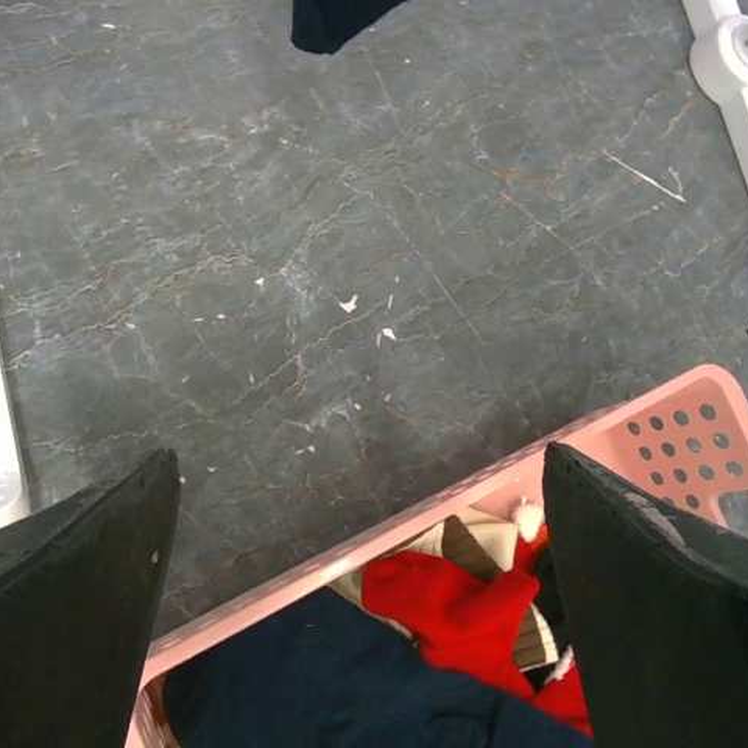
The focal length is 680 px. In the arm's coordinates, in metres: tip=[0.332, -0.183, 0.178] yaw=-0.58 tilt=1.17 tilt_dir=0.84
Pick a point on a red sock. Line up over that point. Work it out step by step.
Red sock: at (460, 614)
Going straight down, the gripper lands at: (237, 511)
Error right in the picture ≈ 0.083 m
Error up in the picture ≈ -0.043 m
Picture right, in the arm's axes = (cos(yaw), sin(yaw)) = (cos(-0.58), sin(-0.58)) = (0.836, -0.548)
Picture up, in the arm's axes = (-sin(yaw), cos(yaw)) = (0.548, 0.836)
Move = error right × picture right + error up × picture up = 0.083 × (0.836, -0.548) + (-0.043) × (0.548, 0.836) = (0.046, -0.081) m
New position = tip + move = (0.332, -0.183) + (0.046, -0.081) = (0.378, -0.264) m
Length of the move = √(0.046² + (-0.081)²) = 0.093 m
Already lined up (within 0.02 m)? 0.093 ≥ 0.02, so no
